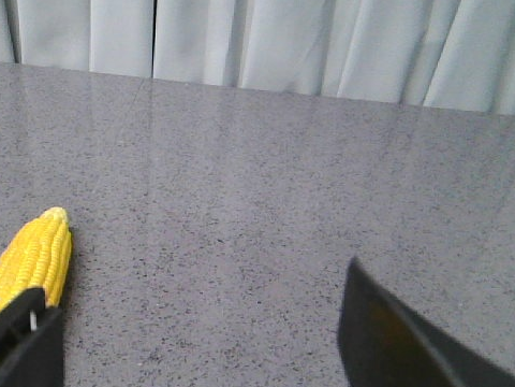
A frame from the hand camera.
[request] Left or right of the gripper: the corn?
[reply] left
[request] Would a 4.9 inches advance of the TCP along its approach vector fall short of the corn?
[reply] yes
